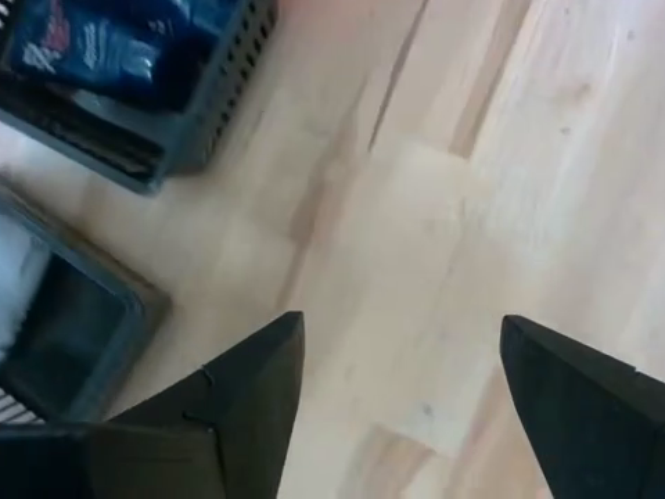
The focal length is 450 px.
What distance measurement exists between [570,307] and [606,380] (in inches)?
5.37

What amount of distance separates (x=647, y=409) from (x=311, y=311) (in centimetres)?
16.3

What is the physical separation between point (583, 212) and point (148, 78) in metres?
0.197

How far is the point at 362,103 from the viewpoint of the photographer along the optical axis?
8.21 inches

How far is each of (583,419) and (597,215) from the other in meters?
0.146

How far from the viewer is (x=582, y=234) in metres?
0.189

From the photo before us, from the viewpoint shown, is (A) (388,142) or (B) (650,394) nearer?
(B) (650,394)

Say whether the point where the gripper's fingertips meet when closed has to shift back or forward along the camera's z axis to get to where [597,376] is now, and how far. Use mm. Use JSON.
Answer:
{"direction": "back", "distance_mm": 39}

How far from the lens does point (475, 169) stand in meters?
0.198

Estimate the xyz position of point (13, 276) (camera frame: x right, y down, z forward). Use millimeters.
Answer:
(-145, 12, 213)

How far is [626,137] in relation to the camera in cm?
18.5

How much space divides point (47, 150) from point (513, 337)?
0.245 m

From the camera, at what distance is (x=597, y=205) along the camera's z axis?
0.616 ft

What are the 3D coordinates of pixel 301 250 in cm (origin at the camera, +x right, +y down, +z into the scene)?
(-1.4, 0.0, 21.4)

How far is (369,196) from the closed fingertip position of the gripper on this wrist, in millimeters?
109

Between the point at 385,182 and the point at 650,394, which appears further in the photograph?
the point at 385,182

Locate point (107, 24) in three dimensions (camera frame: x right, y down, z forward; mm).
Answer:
(-101, -101, 208)

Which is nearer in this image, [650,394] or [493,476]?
[650,394]

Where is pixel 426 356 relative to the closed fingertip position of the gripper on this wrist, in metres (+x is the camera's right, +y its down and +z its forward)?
(0.025, 0.029, 0.094)

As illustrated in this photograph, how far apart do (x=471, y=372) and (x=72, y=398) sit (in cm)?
19.8

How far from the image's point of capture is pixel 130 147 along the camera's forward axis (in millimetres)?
222

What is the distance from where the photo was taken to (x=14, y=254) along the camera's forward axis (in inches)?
8.30

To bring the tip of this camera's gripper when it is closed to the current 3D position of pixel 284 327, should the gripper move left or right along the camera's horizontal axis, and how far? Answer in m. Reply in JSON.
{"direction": "left", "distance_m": 0.028}

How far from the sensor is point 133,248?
0.231m

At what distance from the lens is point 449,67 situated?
200 millimetres
